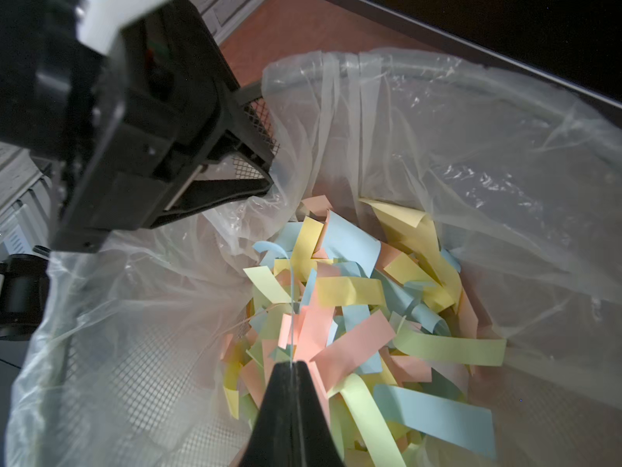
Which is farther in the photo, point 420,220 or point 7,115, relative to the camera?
point 420,220

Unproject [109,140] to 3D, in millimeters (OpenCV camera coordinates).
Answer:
(-48, -21, 59)

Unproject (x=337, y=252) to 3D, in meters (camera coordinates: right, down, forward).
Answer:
(0.020, 0.014, 0.213)

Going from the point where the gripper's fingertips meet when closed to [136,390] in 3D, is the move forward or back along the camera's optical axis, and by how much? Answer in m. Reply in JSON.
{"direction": "forward", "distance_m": 0.031}

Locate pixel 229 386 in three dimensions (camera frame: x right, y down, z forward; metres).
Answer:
(-0.063, 0.108, 0.196)

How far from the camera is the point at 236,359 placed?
0.215 meters

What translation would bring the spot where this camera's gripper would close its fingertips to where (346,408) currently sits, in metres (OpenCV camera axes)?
(0.027, 0.049, 0.066)

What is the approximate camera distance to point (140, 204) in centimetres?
7.9

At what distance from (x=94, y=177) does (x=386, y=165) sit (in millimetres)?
136

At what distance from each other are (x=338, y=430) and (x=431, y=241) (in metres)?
0.128

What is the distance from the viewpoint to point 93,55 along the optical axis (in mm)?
62

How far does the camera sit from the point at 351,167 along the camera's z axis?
0.541 feet

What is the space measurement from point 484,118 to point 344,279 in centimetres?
11.4

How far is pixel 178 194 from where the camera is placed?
0.294 ft

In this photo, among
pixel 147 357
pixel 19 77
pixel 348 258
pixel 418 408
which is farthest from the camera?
pixel 348 258

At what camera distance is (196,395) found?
0.539 feet

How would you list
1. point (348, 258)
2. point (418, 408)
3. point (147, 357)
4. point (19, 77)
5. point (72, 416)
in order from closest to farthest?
point (19, 77) < point (72, 416) < point (147, 357) < point (418, 408) < point (348, 258)

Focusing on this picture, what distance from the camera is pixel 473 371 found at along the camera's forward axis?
180 millimetres

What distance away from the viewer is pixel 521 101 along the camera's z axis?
0.097 meters

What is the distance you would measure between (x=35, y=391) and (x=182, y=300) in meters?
0.075

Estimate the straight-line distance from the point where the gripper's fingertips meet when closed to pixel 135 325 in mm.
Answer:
93

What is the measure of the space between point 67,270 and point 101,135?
7.8 cm

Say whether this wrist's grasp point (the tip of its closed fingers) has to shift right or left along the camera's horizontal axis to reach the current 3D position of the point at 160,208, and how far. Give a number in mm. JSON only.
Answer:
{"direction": "left", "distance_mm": 46}

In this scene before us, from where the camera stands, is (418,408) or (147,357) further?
(418,408)

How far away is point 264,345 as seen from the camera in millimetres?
206

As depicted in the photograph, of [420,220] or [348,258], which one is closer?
[420,220]

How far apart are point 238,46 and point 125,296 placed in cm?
53.0
